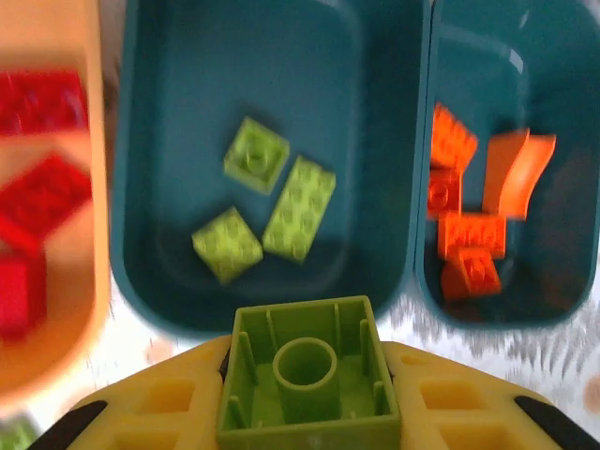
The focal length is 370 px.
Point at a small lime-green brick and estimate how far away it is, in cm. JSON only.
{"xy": [301, 206], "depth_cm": 25.0}
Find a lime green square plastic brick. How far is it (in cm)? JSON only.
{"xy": [226, 243], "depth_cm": 22.5}
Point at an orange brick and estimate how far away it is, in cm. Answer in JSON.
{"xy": [459, 230], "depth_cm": 29.2}
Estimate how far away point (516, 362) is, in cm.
33.8
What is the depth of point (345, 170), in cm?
27.0
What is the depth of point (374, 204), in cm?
24.9
